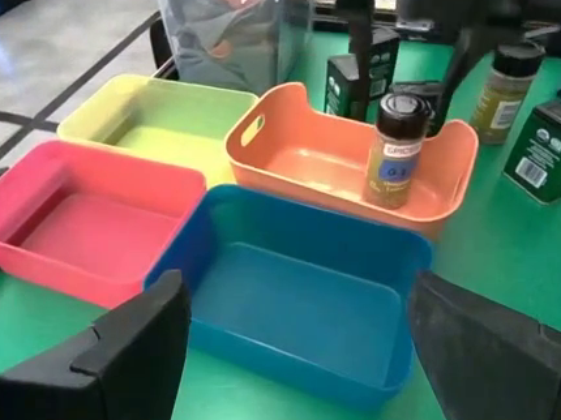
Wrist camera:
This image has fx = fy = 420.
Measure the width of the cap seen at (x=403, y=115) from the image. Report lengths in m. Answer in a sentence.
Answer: The real width of the cap seen at (x=403, y=115) is roughly 0.040 m.
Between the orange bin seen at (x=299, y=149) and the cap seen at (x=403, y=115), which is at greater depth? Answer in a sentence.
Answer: Checking the orange bin seen at (x=299, y=149) against the cap seen at (x=403, y=115), the farther from the camera turns out to be the orange bin.
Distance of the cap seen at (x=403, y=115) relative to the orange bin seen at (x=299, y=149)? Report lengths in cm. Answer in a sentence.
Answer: A straight line from the orange bin seen at (x=299, y=149) to the cap seen at (x=403, y=115) would be 15.6 cm long.
